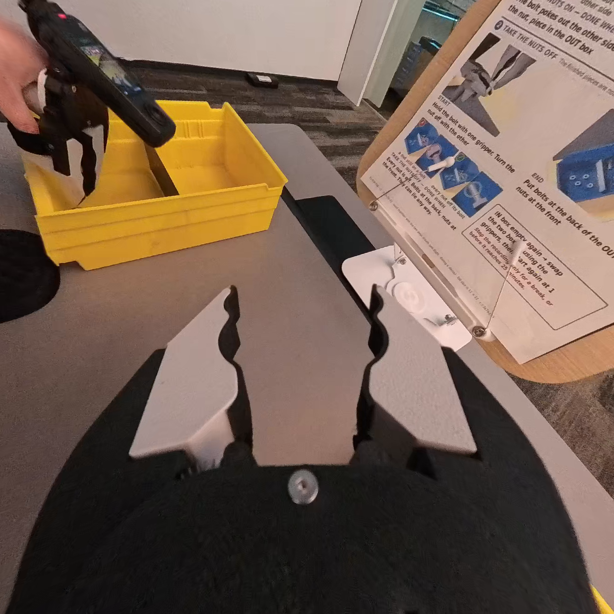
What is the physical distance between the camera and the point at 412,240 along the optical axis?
310mm

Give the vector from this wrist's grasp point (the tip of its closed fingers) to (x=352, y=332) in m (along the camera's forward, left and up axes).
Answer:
(0.239, -0.071, -0.051)

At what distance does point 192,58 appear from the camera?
2145 millimetres

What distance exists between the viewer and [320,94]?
272.8cm

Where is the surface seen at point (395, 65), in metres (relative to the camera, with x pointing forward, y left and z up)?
(2.710, -0.927, 2.542)

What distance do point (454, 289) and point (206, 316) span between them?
0.269 m

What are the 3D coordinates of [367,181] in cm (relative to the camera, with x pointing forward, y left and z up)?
(33.7, -7.9, 16.4)

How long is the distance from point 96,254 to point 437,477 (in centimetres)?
39.8

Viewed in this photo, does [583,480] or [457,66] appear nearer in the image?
[457,66]

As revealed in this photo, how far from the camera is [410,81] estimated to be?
9.293ft

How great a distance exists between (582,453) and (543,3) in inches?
71.54

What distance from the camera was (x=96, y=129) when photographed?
0.310 meters

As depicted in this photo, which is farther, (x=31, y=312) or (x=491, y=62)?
(x=31, y=312)

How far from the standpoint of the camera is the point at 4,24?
0.228 m

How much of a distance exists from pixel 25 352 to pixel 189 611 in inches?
14.27

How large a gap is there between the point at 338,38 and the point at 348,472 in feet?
12.188

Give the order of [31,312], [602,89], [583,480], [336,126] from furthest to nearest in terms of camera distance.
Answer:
[336,126] > [583,480] > [31,312] > [602,89]

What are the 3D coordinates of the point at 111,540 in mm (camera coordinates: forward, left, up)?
(43, 33, -39)

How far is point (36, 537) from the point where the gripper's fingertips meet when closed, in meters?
0.129

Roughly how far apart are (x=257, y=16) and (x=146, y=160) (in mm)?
2757

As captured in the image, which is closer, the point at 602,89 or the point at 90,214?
the point at 602,89

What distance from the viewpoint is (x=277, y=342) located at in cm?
35.1

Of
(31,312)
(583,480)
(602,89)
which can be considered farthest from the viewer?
(583,480)

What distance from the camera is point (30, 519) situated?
0.212 m

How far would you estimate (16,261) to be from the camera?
11.66 inches

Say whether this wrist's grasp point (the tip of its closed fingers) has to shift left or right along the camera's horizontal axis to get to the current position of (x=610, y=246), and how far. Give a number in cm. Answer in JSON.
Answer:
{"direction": "right", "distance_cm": 24.7}

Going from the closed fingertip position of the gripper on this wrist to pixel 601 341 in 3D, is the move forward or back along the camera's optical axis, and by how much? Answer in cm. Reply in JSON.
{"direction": "forward", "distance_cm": 6.6}
